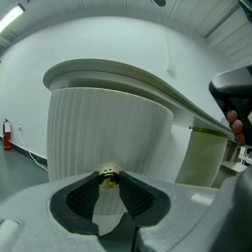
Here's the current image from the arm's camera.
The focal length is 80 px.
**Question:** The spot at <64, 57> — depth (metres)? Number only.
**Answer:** 0.667

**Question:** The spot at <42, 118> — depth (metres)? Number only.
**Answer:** 0.670

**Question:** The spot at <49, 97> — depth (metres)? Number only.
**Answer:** 0.670

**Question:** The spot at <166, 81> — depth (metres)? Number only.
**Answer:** 0.797

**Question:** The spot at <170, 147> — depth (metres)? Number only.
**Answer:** 0.792

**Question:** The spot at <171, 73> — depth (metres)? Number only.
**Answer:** 0.804

